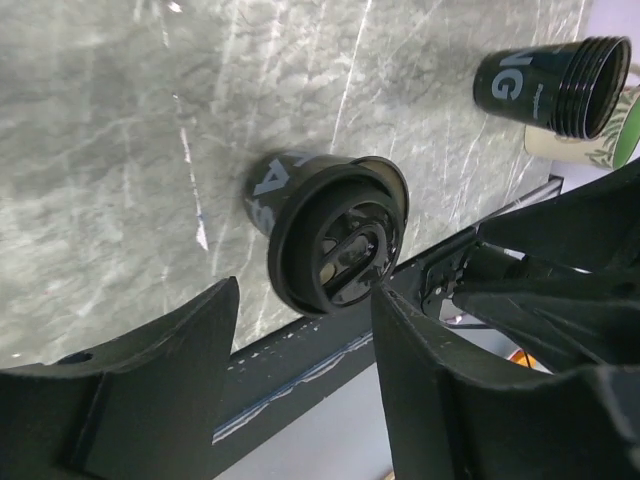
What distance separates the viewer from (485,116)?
1.491ft

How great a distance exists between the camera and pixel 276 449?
42.1 cm

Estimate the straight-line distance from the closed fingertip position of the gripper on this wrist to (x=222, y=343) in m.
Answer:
0.04

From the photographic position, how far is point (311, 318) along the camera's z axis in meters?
0.38

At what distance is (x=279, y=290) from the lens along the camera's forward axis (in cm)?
20.4

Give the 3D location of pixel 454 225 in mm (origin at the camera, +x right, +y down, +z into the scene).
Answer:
(174, -22, 501)

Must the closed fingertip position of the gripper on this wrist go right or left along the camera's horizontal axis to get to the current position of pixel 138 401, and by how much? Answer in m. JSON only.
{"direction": "left", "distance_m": 0.026}

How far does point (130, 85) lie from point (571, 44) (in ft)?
1.22

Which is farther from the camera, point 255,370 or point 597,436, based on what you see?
point 255,370

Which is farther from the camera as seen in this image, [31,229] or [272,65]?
[272,65]

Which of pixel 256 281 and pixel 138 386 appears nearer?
pixel 138 386

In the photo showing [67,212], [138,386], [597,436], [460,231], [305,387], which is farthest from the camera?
[460,231]

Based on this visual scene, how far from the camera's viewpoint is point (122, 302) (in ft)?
0.84

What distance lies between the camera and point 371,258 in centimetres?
22.0

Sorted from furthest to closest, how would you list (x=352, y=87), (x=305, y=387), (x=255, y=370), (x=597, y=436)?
(x=305, y=387), (x=255, y=370), (x=352, y=87), (x=597, y=436)

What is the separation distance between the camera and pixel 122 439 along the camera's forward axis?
64 millimetres

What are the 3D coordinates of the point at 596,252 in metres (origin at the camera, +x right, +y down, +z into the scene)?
(0.153, 0.005, 0.213)

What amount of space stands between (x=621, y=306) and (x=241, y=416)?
317 millimetres

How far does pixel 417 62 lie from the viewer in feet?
1.15

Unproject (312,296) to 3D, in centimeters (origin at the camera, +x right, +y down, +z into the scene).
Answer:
(-0.3, 2.7, 19.7)

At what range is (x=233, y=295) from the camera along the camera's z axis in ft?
0.46

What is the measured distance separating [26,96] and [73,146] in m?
0.03

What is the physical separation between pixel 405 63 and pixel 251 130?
16.2cm

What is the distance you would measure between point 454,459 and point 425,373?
1.5 cm

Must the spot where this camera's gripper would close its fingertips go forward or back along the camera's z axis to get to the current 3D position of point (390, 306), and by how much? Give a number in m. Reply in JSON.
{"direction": "back", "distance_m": 0.036}

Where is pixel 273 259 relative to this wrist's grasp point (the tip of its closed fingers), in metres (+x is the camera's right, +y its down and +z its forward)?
(-0.017, -0.009, 0.046)

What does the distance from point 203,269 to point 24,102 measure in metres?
0.14
